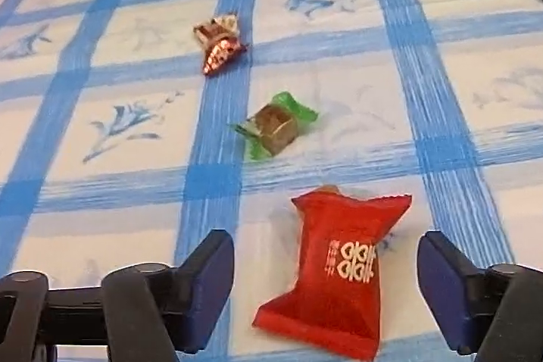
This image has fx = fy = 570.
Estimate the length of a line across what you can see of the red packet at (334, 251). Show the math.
Real span ≈ 6.0 cm
Edge pixels: (313, 347), (347, 195)
Apparent span = sqrt((347 - 313)^2 + (347 - 195)^2) = 156 px
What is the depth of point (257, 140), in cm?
29.0
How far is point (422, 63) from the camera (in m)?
0.336
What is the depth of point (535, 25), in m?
0.357
